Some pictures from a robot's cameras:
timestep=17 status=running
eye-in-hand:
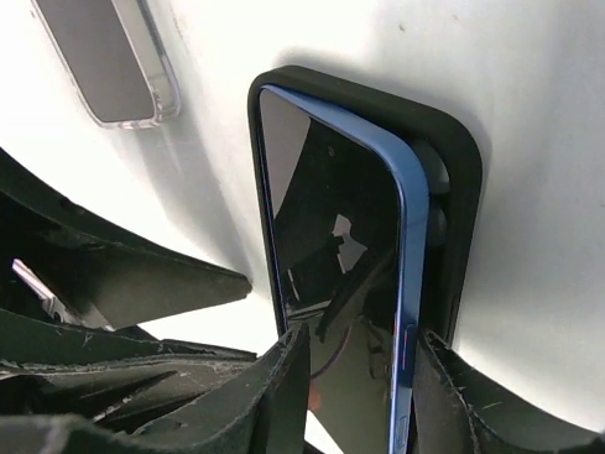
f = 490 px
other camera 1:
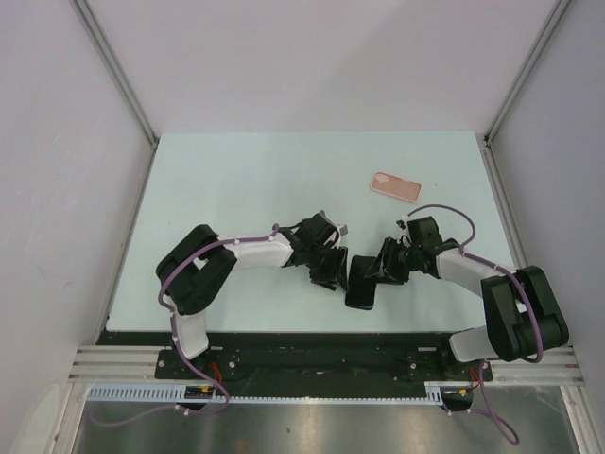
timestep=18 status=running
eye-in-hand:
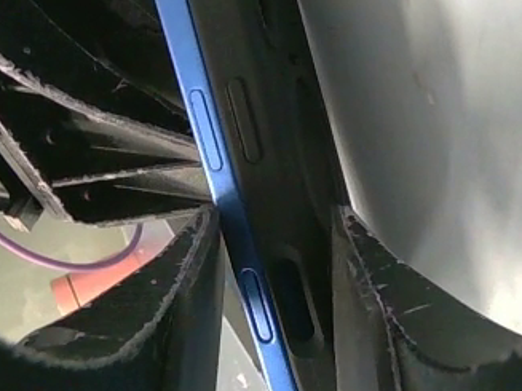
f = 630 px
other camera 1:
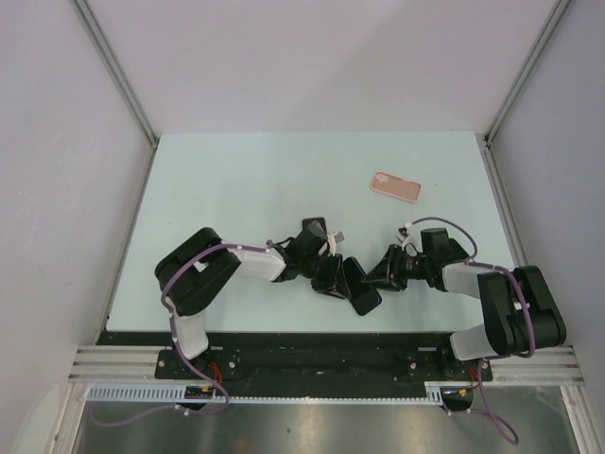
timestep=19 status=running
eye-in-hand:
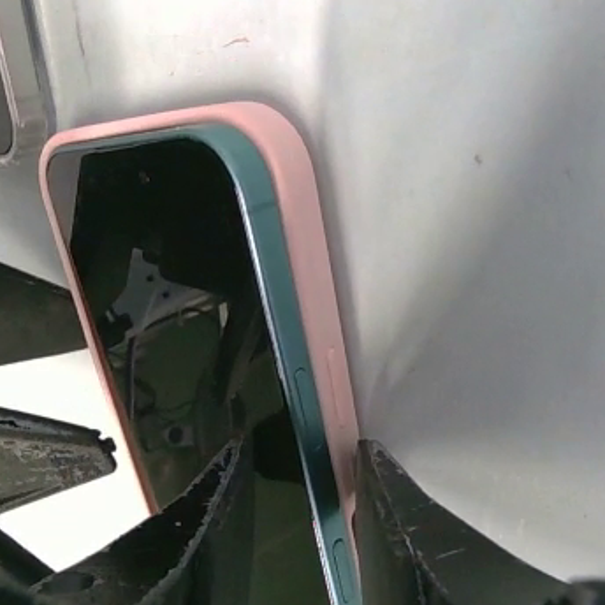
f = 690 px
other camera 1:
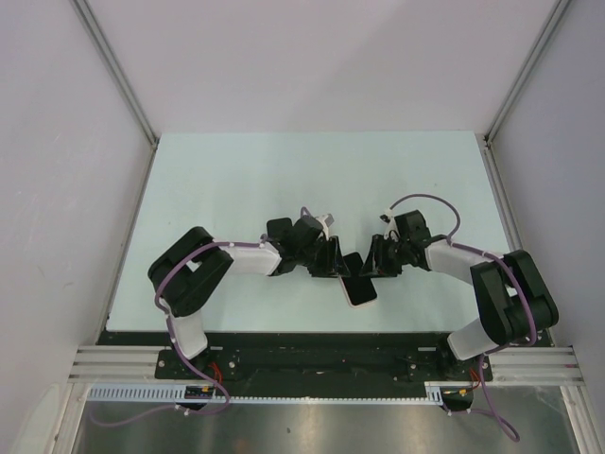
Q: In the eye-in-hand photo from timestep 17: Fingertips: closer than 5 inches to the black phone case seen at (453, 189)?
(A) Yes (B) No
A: A
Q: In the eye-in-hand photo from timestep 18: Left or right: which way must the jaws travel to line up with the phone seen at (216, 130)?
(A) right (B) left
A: B
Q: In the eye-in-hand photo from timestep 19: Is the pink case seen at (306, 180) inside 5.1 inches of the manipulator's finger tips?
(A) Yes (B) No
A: A
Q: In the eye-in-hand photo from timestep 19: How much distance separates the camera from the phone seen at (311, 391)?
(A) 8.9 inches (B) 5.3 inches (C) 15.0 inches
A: B
